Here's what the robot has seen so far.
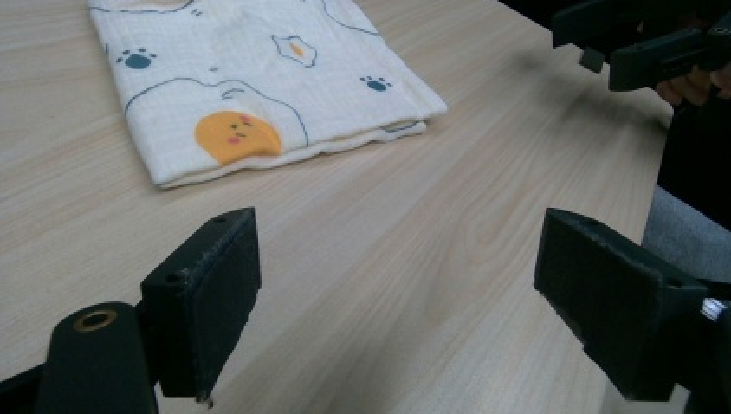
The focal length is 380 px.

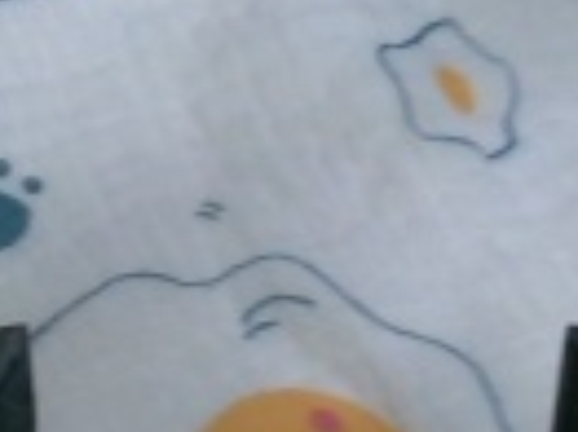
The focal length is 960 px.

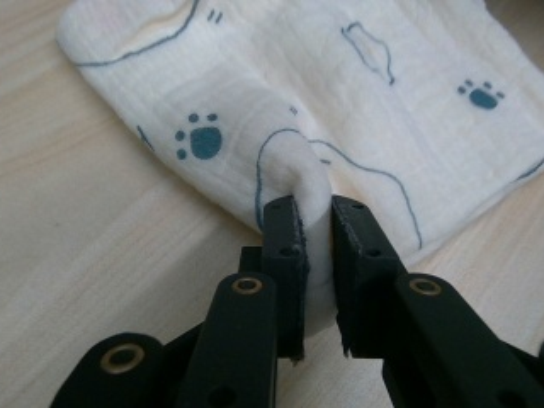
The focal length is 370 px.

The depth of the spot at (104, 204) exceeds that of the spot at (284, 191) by 2.2cm.
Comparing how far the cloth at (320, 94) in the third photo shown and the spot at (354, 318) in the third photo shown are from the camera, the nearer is the spot at (354, 318) in the third photo shown.
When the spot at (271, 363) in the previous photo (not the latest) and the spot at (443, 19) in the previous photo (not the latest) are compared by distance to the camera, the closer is the spot at (271, 363) in the previous photo (not the latest).
